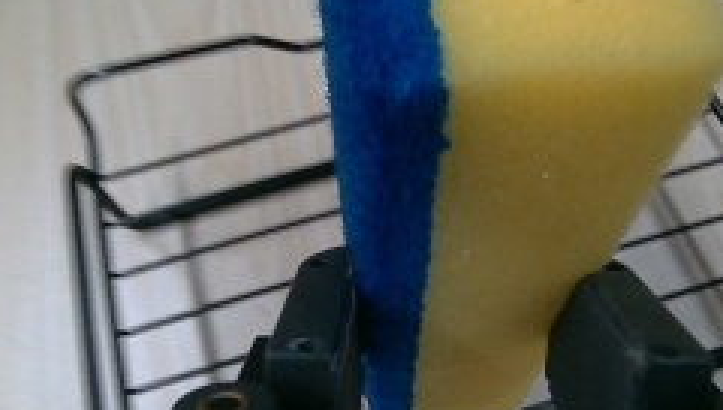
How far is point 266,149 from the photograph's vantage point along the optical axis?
0.253 meters

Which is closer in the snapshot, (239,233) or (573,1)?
(573,1)

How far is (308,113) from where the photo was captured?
0.259 m

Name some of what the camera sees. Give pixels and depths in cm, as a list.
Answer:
- rack (179,263): 23.3 cm
- sponge (510,143): 5.6 cm

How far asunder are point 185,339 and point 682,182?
0.592ft

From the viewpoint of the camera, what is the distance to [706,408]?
68 mm

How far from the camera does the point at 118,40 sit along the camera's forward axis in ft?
0.946

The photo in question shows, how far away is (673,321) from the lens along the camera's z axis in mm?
75

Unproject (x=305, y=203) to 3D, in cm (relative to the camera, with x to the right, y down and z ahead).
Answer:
(-2.0, 0.0, 23.9)

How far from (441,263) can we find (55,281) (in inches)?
7.92

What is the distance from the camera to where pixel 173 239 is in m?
0.237

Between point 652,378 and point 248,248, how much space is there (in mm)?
180

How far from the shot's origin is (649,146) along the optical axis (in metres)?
0.058

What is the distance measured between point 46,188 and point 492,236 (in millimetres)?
229

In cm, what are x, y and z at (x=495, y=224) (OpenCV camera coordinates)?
(1.4, 0.2, 6.6)

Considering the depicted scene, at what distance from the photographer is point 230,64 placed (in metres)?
0.275

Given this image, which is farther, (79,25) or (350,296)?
(79,25)

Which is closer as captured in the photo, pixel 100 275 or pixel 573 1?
pixel 573 1
